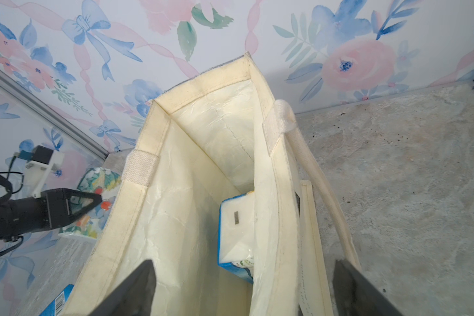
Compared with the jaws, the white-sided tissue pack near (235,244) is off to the left.
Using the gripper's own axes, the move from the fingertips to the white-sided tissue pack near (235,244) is 2.1 cm left, 16.2 cm down and 15.6 cm forward.
